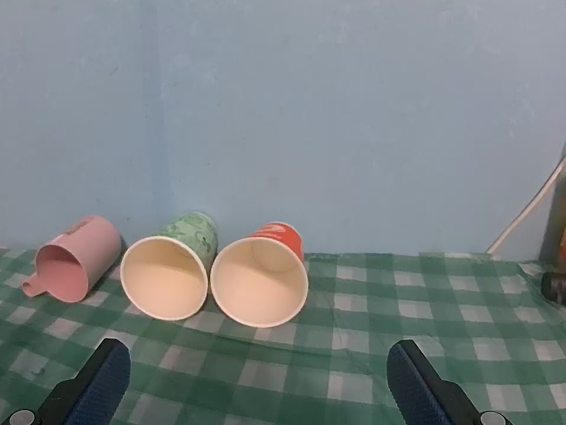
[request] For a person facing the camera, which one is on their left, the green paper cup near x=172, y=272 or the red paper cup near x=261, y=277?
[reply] The red paper cup.
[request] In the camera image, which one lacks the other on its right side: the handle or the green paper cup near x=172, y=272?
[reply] The green paper cup.
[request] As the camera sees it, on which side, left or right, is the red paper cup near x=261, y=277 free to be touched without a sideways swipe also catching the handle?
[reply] Right.
